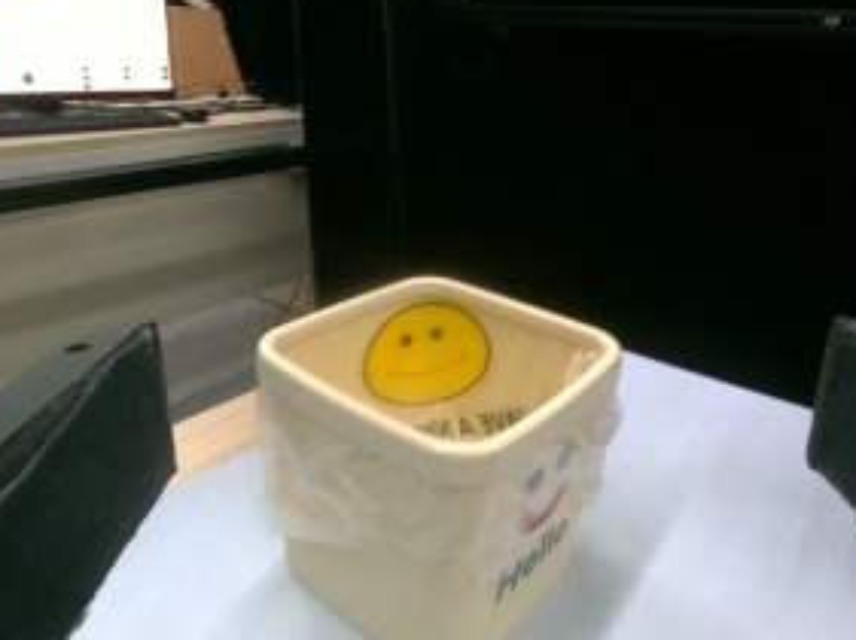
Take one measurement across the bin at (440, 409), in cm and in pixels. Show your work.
Actual size ~ 21.0 cm
Opposite edges: (359, 626), (472, 288)
Apparent size = sqrt((472 - 359)**2 + (626 - 288)**2) = 356 px
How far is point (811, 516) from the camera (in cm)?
45.5
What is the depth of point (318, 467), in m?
0.325
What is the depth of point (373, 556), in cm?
32.6
